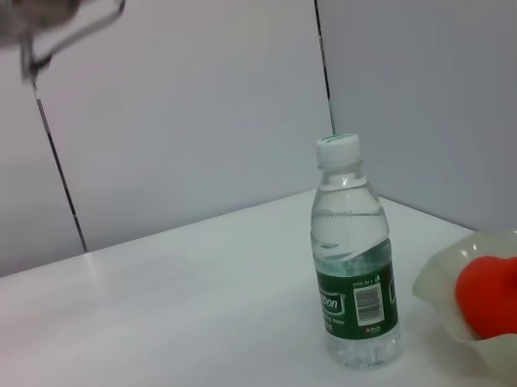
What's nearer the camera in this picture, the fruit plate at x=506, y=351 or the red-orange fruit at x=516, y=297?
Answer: The fruit plate
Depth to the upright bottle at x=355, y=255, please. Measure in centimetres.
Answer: 42.7 cm
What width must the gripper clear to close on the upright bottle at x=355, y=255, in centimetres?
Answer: 5.9 cm
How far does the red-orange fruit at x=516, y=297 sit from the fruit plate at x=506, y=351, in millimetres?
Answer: 72 mm
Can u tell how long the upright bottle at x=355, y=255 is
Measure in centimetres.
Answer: 18.0 cm
